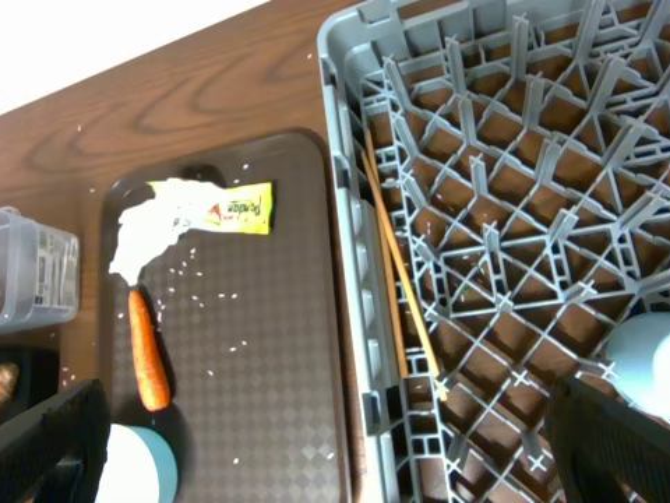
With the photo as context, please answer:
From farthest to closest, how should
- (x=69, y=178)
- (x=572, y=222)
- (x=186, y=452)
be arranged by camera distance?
1. (x=69, y=178)
2. (x=186, y=452)
3. (x=572, y=222)

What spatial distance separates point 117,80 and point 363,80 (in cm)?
36.9

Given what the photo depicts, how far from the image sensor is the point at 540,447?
36.3 cm

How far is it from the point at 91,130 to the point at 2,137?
18.5cm

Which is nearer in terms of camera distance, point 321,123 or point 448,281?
point 448,281

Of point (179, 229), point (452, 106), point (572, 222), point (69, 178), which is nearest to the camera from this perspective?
point (572, 222)

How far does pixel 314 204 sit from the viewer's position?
18.84 inches

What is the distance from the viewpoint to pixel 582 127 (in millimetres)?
391

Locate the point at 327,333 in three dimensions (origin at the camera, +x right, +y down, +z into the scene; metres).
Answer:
(-0.008, 0.080, 0.448)

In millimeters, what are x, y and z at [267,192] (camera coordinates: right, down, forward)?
(-74, -65, 495)

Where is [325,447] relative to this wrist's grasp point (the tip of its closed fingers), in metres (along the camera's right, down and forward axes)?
(-0.007, 0.150, 0.332)

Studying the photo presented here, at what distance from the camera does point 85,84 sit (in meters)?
0.64

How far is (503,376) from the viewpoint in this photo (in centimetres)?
38.3

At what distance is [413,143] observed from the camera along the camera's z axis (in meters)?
0.41

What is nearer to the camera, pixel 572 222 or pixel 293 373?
pixel 572 222

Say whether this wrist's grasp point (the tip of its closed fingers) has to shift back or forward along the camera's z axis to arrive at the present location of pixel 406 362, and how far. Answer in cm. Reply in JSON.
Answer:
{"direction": "forward", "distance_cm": 30.6}

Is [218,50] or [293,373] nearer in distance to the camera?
[293,373]

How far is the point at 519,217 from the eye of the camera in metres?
0.40

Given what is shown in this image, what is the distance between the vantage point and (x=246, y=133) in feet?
1.73

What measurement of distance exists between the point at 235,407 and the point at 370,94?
352 mm

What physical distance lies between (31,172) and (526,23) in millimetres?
659

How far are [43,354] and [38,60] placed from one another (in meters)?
0.39

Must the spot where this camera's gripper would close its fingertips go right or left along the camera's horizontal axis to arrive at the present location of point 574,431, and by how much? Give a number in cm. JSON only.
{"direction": "right", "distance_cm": 4.5}

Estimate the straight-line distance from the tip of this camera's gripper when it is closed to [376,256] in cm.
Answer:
30.9

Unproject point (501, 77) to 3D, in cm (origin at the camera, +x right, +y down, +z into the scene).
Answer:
(15.8, -16.5, 43.0)

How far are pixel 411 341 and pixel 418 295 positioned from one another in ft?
0.14

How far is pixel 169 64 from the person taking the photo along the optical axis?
0.59 meters
